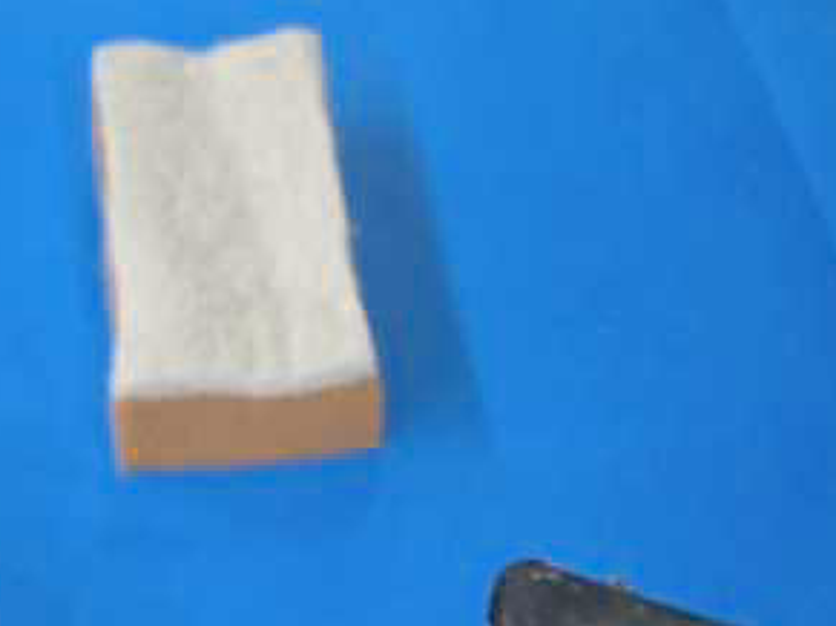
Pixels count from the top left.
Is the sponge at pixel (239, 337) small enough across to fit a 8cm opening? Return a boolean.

true

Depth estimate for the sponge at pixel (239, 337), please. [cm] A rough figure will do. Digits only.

39

